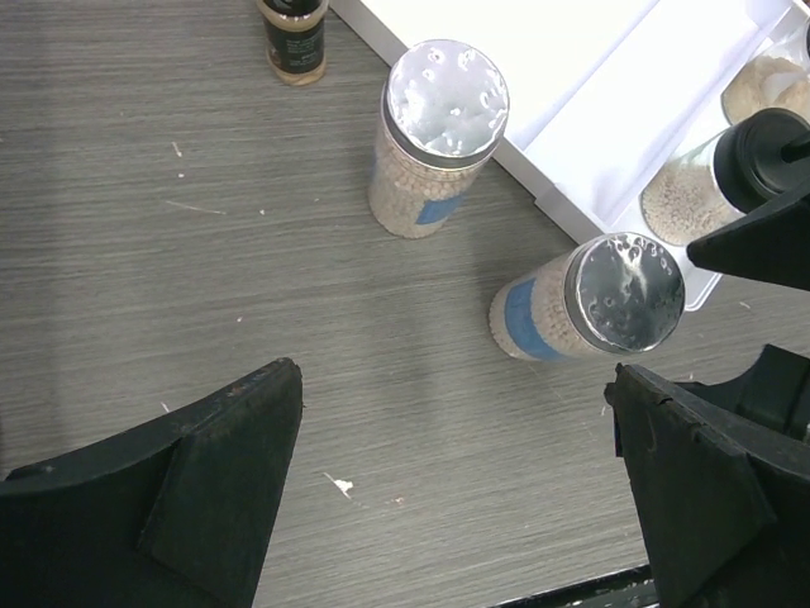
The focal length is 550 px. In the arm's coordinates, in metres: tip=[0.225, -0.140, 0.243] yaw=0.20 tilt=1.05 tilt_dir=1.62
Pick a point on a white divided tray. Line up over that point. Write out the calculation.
White divided tray: at (620, 69)
Going straight down, the gripper lands at: (380, 386)
Gap right in the image ≈ 0.182 m
Gap up in the image ≈ 0.248 m
Image right, in the arm's axes = (cos(yaw), sin(yaw)) = (cos(0.20), sin(0.20)) = (0.980, 0.199)
Image up, in the arm's axes = (-sin(yaw), cos(yaw)) = (-0.199, 0.980)
Move = gap right × image right + gap up × image up = 0.182 × (0.980, 0.199) + 0.248 × (-0.199, 0.980) = (0.129, 0.279) m
Target = tip + move = (0.225, -0.140) + (0.129, 0.279) = (0.354, 0.139) m
Length of the move = √(0.129² + 0.279²) = 0.307 m
Lined up to begin with (within 0.02 m)? 0.307 ≥ 0.02, so no
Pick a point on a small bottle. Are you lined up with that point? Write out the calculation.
Small bottle: at (306, 34)
Going straight down, the gripper lands at: (380, 386)
Gap right in the image ≈ -0.053 m
Gap up in the image ≈ 0.205 m
Image right, in the arm's axes = (cos(yaw), sin(yaw)) = (cos(0.20), sin(0.20)) = (0.980, 0.199)
Image up, in the arm's axes = (-sin(yaw), cos(yaw)) = (-0.199, 0.980)
Move = gap right × image right + gap up × image up = -0.053 × (0.980, 0.199) + 0.205 × (-0.199, 0.980) = (-0.093, 0.190) m
Target = tip + move = (0.225, -0.140) + (-0.093, 0.190) = (0.132, 0.050) m
Length of the move = √((-0.093)² + 0.190²) = 0.212 m
Lined up (within 0.02 m)? 0.212 ≥ 0.02, so no
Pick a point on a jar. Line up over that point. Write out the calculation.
Jar: at (444, 101)
Going straight down, the gripper lands at: (380, 386)
Gap right in the image ≈ 0.011 m
Gap up in the image ≈ 0.122 m
Image right, in the arm's axes = (cos(yaw), sin(yaw)) = (cos(0.20), sin(0.20)) = (0.980, 0.199)
Image up, in the arm's axes = (-sin(yaw), cos(yaw)) = (-0.199, 0.980)
Move = gap right × image right + gap up × image up = 0.011 × (0.980, 0.199) + 0.122 × (-0.199, 0.980) = (-0.013, 0.122) m
Target = tip + move = (0.225, -0.140) + (-0.013, 0.122) = (0.212, -0.018) m
Length of the move = √((-0.013)² + 0.122²) = 0.123 m
Lined up to begin with (within 0.02 m)? 0.123 ≥ 0.02, so no
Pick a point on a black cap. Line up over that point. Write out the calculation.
Black cap: at (758, 176)
Going straight down, the gripper lands at: (380, 386)
Gap right in the image ≈ 0.207 m
Gap up in the image ≈ 0.119 m
Image right, in the arm's axes = (cos(yaw), sin(yaw)) = (cos(0.20), sin(0.20)) = (0.980, 0.199)
Image up, in the arm's axes = (-sin(yaw), cos(yaw)) = (-0.199, 0.980)
Move = gap right × image right + gap up × image up = 0.207 × (0.980, 0.199) + 0.119 × (-0.199, 0.980) = (0.179, 0.158) m
Target = tip + move = (0.225, -0.140) + (0.179, 0.158) = (0.404, 0.018) m
Length of the move = √(0.179² + 0.158²) = 0.239 m
Lined up to begin with (within 0.02 m)? 0.239 ≥ 0.02, so no
